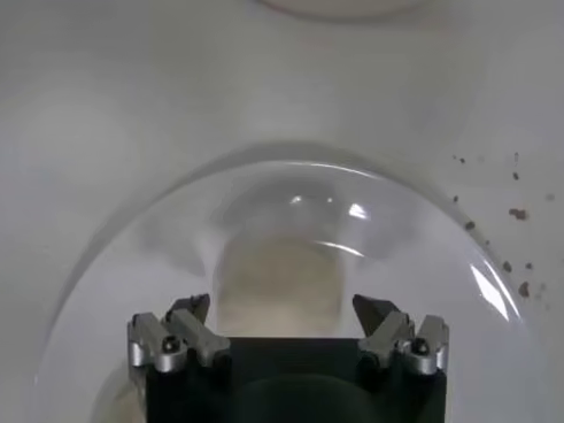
How far back from the lens is pixel x=152, y=121?
[A] 272mm
[B] 65mm
[C] 169mm
[D] 105mm
=> [A] 272mm
What distance is pixel x=285, y=384 from the camera at?
[A] 290mm
[B] 134mm
=> [B] 134mm
Please report the distance between the lens and pixel x=94, y=110.
[A] 42mm
[B] 267mm
[C] 78mm
[D] 144mm
=> [B] 267mm
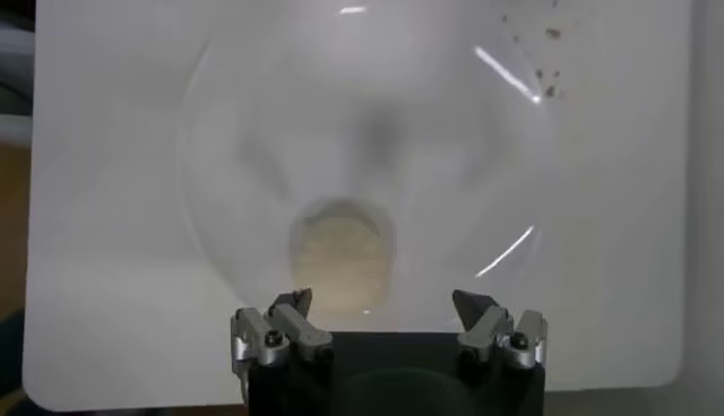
How far back from the lens is pixel x=620, y=166?
[A] 269mm
[B] 393mm
[C] 575mm
=> [B] 393mm
What distance is pixel x=387, y=344 from the camera at?
[A] 74mm
[B] 160mm
[C] 750mm
[D] 346mm
=> [B] 160mm
Please report the distance between the lens and pixel x=577, y=331.
[A] 235mm
[B] 141mm
[C] 390mm
[D] 648mm
=> [C] 390mm
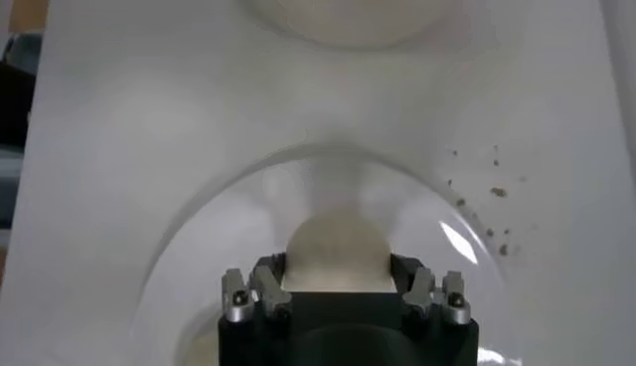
How far back from the lens is pixel x=169, y=246?
[A] 266mm
[B] 170mm
=> [A] 266mm
What distance is pixel x=135, y=180 from the camera at?
[A] 298mm
[B] 142mm
[C] 628mm
=> [A] 298mm
Please report the distance between the lens and pixel x=622, y=153.
[A] 701mm
[B] 1408mm
[C] 174mm
[D] 349mm
=> [D] 349mm
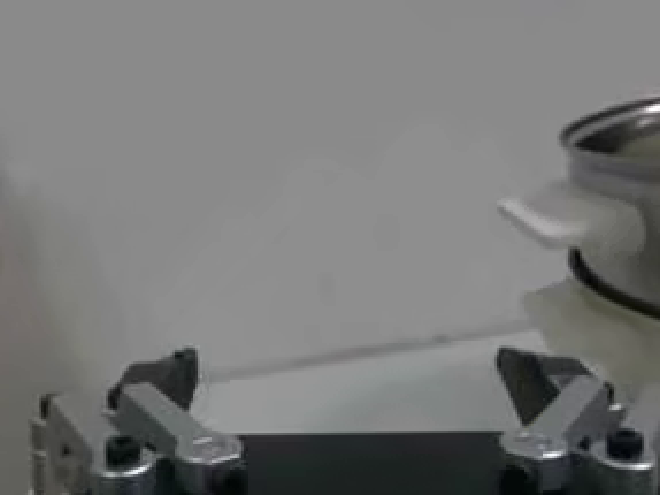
How far back from the lens is pixel x=281, y=150?
[A] 357mm
[B] 703mm
=> [B] 703mm
What distance is pixel x=608, y=323 from the camera at?
[A] 364mm
[B] 210mm
[C] 121mm
=> [A] 364mm
Please report the distance between the lens and pixel x=451, y=256.
[A] 447mm
[B] 170mm
[C] 276mm
[D] 726mm
=> [D] 726mm
